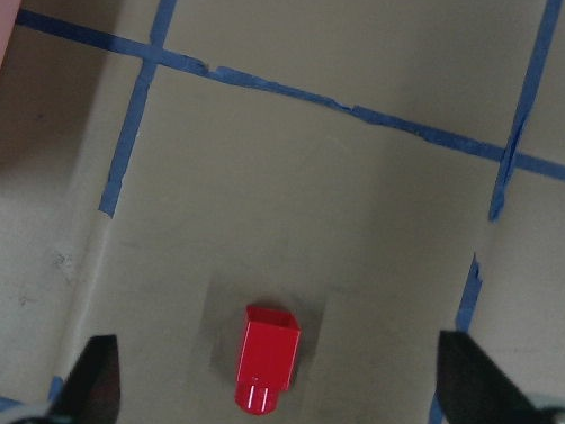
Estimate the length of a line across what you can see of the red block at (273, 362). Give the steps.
Real span ≈ 3.0 cm
Edges: (240, 358), (293, 365)
Apparent span = √((293 − 240)² + (365 − 358)²) = 53 px
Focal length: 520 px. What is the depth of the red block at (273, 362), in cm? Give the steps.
Distance = focal length × real span ÷ apparent span = 520 × 3.0 ÷ 53 = 29.4 cm
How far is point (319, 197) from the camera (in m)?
0.326
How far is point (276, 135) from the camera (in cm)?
32.4
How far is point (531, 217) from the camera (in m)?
0.330
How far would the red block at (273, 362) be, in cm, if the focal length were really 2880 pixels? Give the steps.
Distance = focal length × real span ÷ apparent span = 2880 × 3.0 ÷ 53 = 163.0 cm
